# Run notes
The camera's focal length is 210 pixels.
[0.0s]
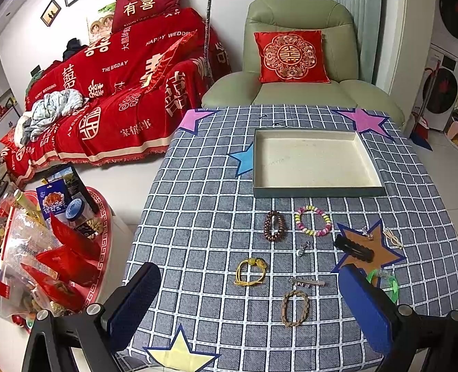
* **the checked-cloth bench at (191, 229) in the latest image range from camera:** 41.4 cm
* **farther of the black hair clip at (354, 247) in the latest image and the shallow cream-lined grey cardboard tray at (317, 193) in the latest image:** the shallow cream-lined grey cardboard tray
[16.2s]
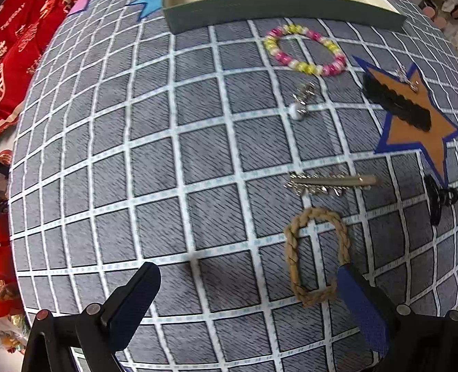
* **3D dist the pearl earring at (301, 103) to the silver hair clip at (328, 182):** 6.1 cm
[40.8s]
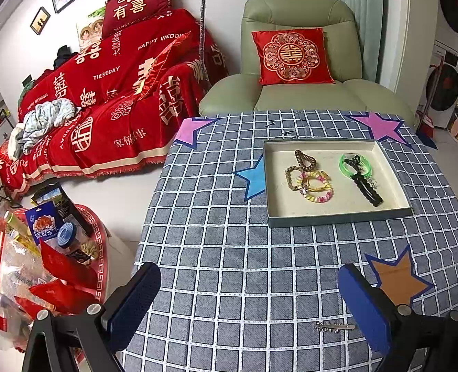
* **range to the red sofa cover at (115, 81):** 140.5 cm
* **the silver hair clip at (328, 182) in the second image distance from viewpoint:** 12.8 cm
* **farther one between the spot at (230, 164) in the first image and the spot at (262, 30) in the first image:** the spot at (262, 30) in the first image
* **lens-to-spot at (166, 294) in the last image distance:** 31.2 cm
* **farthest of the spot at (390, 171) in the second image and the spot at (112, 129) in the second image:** the spot at (112, 129) in the second image
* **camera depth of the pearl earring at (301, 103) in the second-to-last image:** 14.1 cm
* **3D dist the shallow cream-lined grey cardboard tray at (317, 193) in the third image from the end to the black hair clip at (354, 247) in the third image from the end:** 13.4 cm
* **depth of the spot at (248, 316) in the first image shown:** 29.0 cm
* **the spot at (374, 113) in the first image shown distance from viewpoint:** 62.2 cm
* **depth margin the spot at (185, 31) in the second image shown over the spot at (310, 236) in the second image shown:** 4.4 cm
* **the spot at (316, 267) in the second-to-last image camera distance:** 12.1 cm
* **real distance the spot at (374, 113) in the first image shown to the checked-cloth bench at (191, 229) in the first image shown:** 74.3 cm
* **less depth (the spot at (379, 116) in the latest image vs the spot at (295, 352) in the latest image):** the spot at (295, 352) in the latest image
